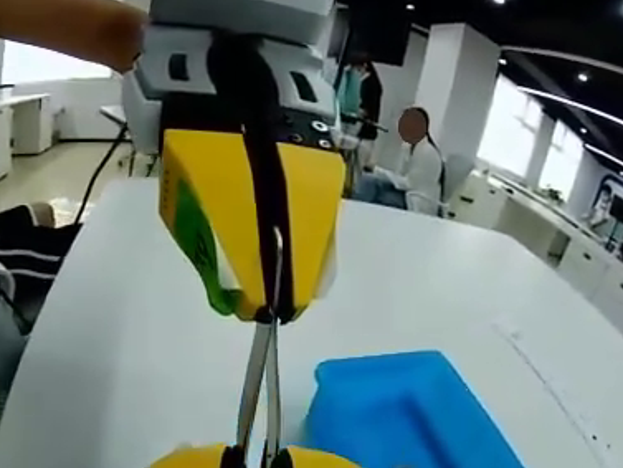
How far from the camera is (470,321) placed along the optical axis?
44.3cm

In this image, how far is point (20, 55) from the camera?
2808mm

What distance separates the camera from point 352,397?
244 millimetres

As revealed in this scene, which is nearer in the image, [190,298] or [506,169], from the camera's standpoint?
[190,298]

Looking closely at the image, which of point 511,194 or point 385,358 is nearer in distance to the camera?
point 385,358

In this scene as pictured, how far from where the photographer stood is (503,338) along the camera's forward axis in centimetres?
42.8

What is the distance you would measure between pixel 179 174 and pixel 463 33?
4450 millimetres

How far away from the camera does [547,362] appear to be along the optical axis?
1.316 feet

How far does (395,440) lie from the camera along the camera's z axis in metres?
0.231

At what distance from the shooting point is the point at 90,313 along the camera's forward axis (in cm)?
26.6

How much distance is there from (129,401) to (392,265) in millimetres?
428

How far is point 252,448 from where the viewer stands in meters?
0.196

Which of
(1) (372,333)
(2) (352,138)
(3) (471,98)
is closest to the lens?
(1) (372,333)

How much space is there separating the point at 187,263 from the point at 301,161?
318 mm

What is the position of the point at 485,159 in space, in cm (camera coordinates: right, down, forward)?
(257.1, -116.7, 464.8)

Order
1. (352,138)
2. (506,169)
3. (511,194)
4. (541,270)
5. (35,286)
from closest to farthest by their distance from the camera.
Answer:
1. (35,286)
2. (541,270)
3. (352,138)
4. (511,194)
5. (506,169)

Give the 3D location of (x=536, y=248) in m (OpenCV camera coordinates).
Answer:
(2.140, 0.045, 2.819)

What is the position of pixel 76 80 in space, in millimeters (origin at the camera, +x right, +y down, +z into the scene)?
(-2700, -2024, 3255)

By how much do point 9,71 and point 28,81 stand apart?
0.374m

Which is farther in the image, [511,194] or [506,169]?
[506,169]

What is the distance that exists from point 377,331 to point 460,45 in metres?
4.218

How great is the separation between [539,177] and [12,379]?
259.58 inches

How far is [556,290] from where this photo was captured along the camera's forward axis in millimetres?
729
